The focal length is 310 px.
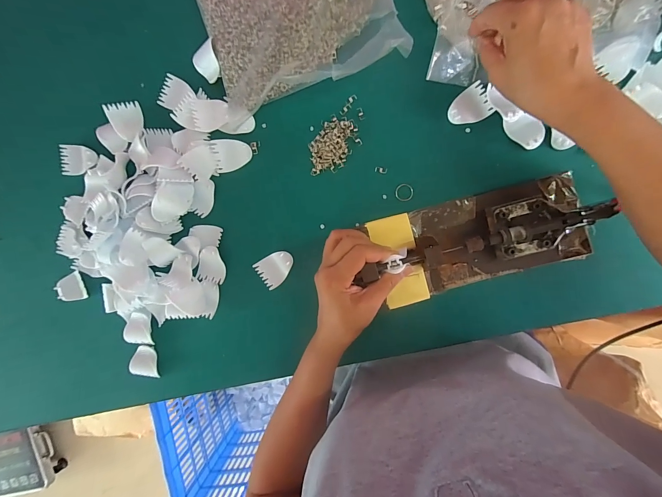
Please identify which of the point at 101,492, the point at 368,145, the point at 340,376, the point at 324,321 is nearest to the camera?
the point at 324,321

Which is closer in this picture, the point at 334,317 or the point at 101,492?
the point at 334,317

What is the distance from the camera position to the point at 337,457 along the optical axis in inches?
10.09

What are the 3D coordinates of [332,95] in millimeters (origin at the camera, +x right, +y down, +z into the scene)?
(2, -186, 380)

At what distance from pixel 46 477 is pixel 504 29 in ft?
5.71

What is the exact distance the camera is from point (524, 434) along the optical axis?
220 millimetres

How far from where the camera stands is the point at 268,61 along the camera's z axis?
0.36m

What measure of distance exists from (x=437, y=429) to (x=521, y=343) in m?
0.26

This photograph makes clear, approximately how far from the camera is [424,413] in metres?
0.27

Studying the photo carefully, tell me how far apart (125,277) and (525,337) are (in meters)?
0.54

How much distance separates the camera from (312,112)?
1.259 feet

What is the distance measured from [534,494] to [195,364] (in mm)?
381

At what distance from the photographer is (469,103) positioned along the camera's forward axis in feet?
1.18

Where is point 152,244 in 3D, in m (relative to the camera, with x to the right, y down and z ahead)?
(-0.224, -0.005, 0.390)

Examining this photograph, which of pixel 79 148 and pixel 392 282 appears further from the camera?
pixel 79 148

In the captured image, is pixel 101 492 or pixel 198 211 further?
pixel 101 492

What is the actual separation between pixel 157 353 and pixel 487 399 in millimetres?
394

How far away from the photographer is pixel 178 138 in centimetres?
39.7

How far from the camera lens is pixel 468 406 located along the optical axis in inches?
10.02

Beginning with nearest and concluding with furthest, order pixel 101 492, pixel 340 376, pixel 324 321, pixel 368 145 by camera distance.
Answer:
pixel 324 321 < pixel 368 145 < pixel 340 376 < pixel 101 492

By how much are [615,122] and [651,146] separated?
0.03 m

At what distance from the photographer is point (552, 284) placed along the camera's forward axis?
435 mm

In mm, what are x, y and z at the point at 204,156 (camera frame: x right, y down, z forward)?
(-156, -114, 385)
